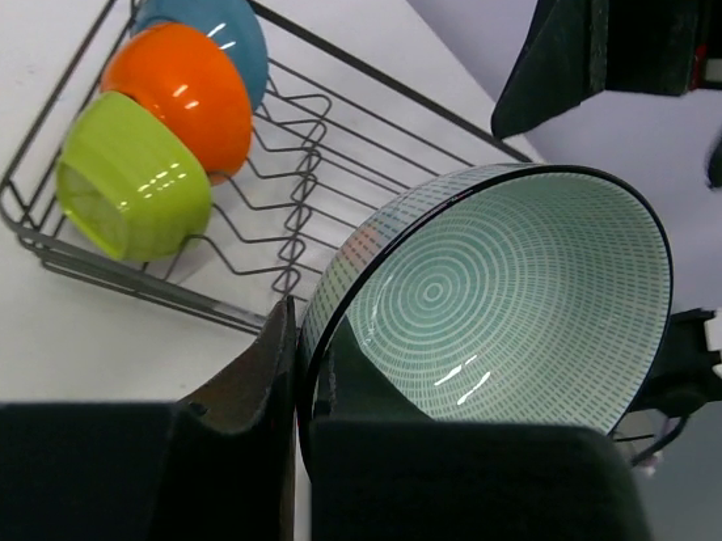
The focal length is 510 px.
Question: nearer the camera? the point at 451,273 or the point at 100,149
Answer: point at 451,273

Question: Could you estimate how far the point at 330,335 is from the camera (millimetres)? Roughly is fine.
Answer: 110

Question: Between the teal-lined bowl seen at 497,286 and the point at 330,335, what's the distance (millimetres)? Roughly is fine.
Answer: 81

